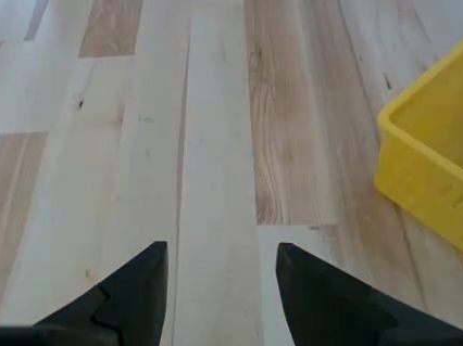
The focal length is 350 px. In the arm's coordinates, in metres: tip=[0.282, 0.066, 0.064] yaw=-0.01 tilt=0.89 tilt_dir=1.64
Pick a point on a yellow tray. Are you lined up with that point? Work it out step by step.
Yellow tray: at (458, 117)
Going straight down, the gripper lands at: (226, 313)
Gap right in the image ≈ 0.147 m
Gap up in the image ≈ 0.112 m
Image right, in the arm's axes = (cos(yaw), sin(yaw)) = (cos(-0.01), sin(-0.01)) = (1.000, -0.010)
Image up, in the arm's axes = (-sin(yaw), cos(yaw)) = (0.010, 1.000)
Move = gap right × image right + gap up × image up = 0.147 × (1.000, -0.010) + 0.112 × (0.010, 1.000) = (0.148, 0.111) m
Goal = tip + move = (0.282, 0.066) + (0.148, 0.111) = (0.430, 0.177) m
Distance to move = √(0.148² + 0.111²) = 0.185 m
Lined up (within 0.02 m)? 0.185 ≥ 0.02, so no
